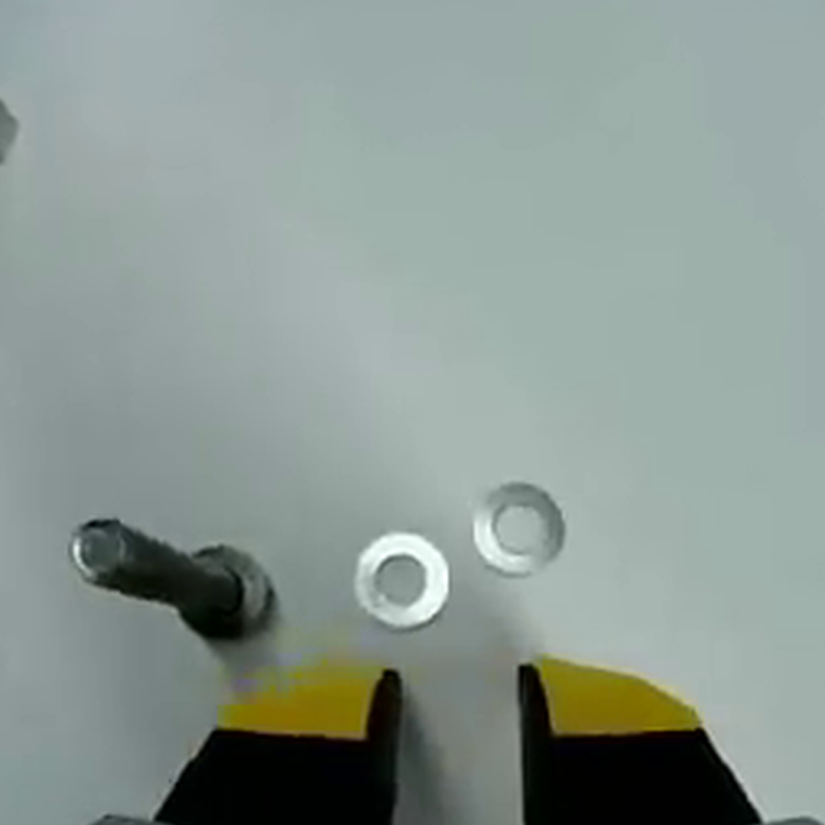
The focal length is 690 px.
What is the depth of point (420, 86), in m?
0.199
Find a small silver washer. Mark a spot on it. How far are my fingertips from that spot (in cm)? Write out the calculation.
Where the fingertips would meet: at (487, 643), depth ≈ 12.8 cm
Small silver washer: at (397, 547), depth ≈ 14.3 cm
Ahead = object depth - fingertip depth = 14.3 - 12.8 = 1.5 cm
Right of the fingertips ≈ -1.8 cm
Down from the fingertips ≈ -1.6 cm
Distance = √(ahead² + right² + down²) = √(1.5² + (-1.8)² + (-1.6)²) = 2.8 cm
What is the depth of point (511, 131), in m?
0.191
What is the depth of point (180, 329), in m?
0.166
